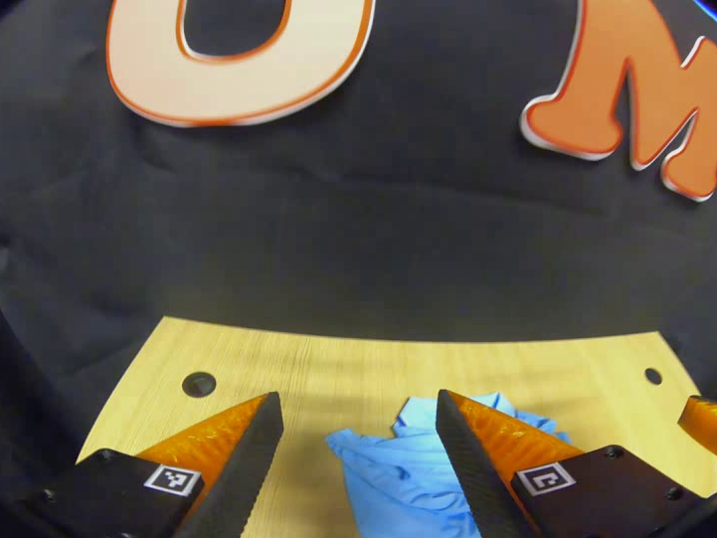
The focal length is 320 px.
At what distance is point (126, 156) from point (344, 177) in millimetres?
268

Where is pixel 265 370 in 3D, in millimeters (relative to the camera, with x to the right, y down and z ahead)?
(-155, 190, 487)

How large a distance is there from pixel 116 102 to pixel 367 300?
0.436 meters

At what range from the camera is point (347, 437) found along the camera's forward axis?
0.388 m

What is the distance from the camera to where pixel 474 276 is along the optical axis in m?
0.393

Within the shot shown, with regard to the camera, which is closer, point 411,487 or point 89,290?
point 411,487

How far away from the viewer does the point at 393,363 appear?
0.520 m

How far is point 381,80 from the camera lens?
0.230m

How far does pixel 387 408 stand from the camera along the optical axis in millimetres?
441

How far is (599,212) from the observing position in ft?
0.999

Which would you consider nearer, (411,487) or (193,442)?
(193,442)

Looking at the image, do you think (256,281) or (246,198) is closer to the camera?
(246,198)

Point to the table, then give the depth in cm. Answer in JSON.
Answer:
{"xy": [319, 372], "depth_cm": 49.6}

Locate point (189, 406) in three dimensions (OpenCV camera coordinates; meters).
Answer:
(-0.262, 0.241, 0.400)

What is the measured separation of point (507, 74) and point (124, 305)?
634 mm

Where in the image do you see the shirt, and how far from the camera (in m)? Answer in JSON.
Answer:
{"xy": [410, 489], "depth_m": 0.311}

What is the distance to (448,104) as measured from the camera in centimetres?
24.2

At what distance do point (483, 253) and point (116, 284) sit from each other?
0.542 meters

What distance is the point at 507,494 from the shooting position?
6.5 centimetres
